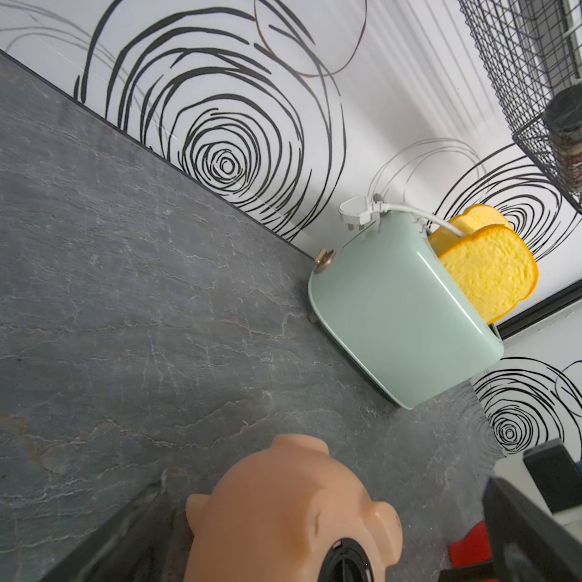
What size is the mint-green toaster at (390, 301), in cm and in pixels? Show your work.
True size ≈ 21.7 cm
Edges: (349, 242), (450, 387)
Size in pixels = √((450 − 349)² + (387 − 242)²) = 177 px
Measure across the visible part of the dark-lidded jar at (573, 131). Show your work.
True size ≈ 10.1 cm
Edges: (571, 192), (575, 85)
Size in pixels = √((575 − 571)² + (192 − 85)²) = 107 px
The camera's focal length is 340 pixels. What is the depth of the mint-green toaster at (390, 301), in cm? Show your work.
Distance from the camera = focal length × true size ÷ size in pixels = 340 × 21.7 ÷ 177 = 41.7 cm
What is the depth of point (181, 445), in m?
0.228
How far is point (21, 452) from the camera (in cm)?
16.7
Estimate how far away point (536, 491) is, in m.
0.201
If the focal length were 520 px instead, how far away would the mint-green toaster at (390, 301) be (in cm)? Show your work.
Distance from the camera = focal length × true size ÷ size in pixels = 520 × 21.7 ÷ 177 = 63.8 cm
